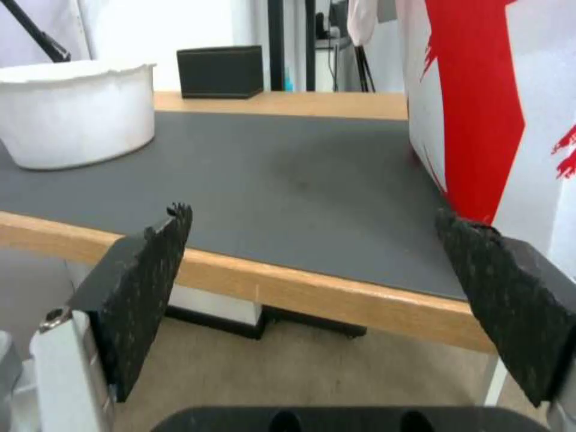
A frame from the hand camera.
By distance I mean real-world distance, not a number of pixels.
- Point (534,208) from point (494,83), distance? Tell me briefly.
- Roughly 5.9 cm in a straight line.
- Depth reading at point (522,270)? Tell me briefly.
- 8.2 cm from the camera.
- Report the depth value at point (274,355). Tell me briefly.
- Estimated at 117.5 cm.
